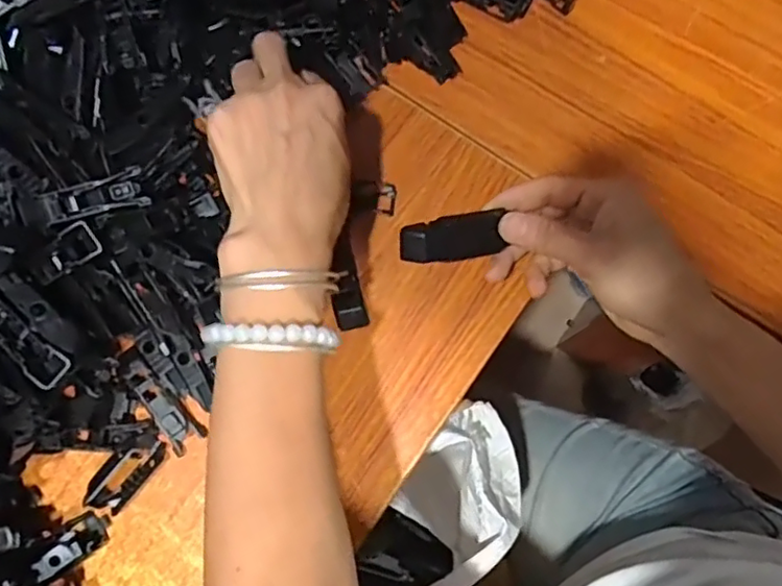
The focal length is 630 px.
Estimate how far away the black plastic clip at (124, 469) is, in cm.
36.0
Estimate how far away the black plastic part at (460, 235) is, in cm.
33.1
